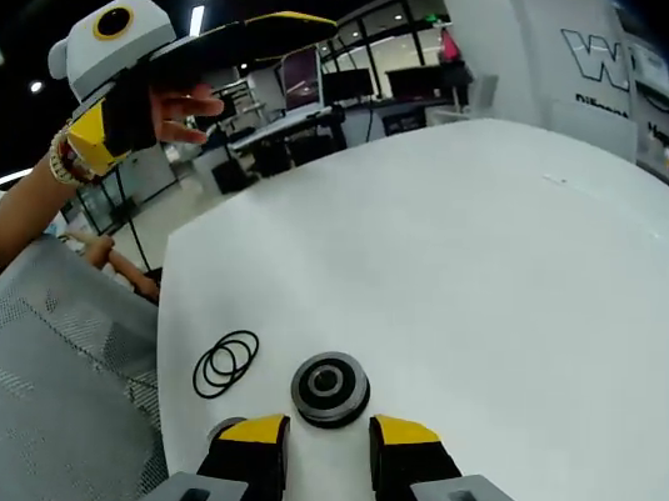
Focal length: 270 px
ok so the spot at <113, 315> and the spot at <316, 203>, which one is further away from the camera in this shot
the spot at <316, 203>
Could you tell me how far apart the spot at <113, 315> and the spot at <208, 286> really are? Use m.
0.121 meters
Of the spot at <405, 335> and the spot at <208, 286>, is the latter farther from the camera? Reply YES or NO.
YES
